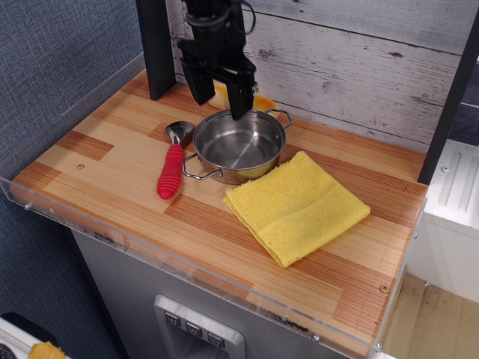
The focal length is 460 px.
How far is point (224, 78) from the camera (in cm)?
46.6
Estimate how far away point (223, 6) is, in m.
0.432
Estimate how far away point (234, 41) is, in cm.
45.5
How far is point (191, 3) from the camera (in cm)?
41.3
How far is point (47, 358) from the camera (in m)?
0.252
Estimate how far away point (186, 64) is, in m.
0.483
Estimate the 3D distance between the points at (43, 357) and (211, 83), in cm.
34.6
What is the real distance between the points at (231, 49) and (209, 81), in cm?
6.6
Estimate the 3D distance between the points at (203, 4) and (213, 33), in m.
0.028
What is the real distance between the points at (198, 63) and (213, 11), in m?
0.081
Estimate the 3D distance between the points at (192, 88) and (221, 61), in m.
0.063
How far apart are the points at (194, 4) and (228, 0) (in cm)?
3.2
